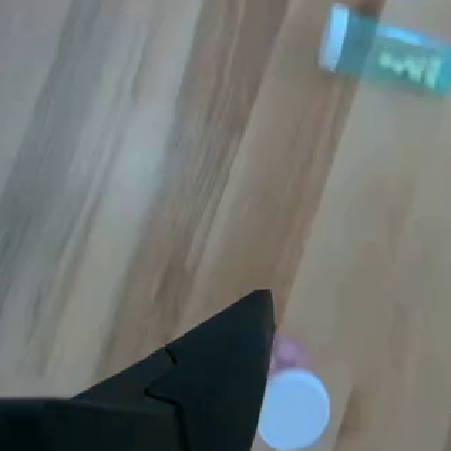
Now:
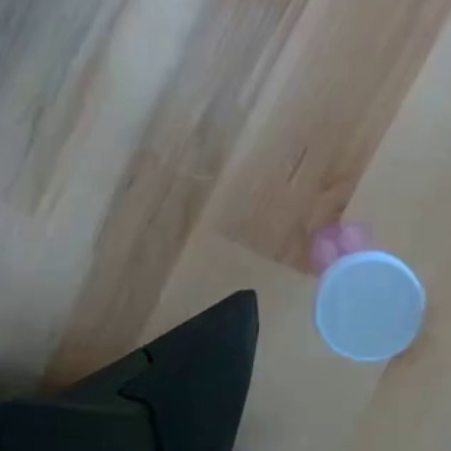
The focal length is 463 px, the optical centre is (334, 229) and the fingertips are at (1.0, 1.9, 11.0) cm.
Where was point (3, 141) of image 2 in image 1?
[13, 329]
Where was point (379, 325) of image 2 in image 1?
[300, 423]
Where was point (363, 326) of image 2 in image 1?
[290, 426]
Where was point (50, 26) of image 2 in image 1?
[41, 240]
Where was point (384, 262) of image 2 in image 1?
[305, 382]
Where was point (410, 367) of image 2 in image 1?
[352, 443]
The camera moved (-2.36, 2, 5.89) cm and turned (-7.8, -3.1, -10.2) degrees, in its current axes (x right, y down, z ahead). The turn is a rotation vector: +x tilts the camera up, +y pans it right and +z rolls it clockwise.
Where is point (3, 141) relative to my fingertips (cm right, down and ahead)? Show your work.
In image 1: (13, 329)
Lens distortion: small
Without the rotation = (13, 329) rotated by (7.8, 3.1, 10.2) degrees = (46, 209)
Parallax in y = 209 - 141 = 68 px
Pixels from centre = 209 - 229 = -20 px
Depth = (focal length * move down - pixels from centre * move ahead) / parallax = (463 * 2 - (-20) * 5.89) / 68 = (926 - (-117.8)) / 68 = 1043.8 / 68 = 15.3 cm
Right of the camera: about -11.1 cm
Down from the camera: about -2.9 cm
Offset = (right, down, depth) - fingertips = (-11.1, -2.9, 15.3) - (1.0, 1.9, 11.0) = (-12.1, -4.8, 4.3) cm
Between the fingers? no
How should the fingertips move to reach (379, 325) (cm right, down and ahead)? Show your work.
In image 1: (300, 423)
Lens distortion: small
Without the rotation = (300, 423) rotated by (7.8, 3.1, 10.2) degrees = (299, 346)
Parallax in x = 299 - 379 = -80 px
Pixels from centre = 299 - 334 = -35 px
Depth = (focal length * move right - pixels from centre * move ahead) / parallax = (463 * (-2.36) - (-35) * 5.89) / (-80) = (-1092.68 - (-206.15)) / (-80) = -886.53 / (-80) = 11.1 cm
Right of the camera = (x - centre x) * depth / focal length = (379 - 334) * 11.1 / 463 = 1.1 cm
Down from the camera = (y - centre y) * depth / focal length = (325 - 229) * 11.1 / 463 = 2.3 cm
Offset = (right, down, depth) - fingertips = (1.1, 2.3, 11.1) - (1.0, 1.9, 11.0) = (0.1, 0.4, 0.1) cm
Between the fingers? yes
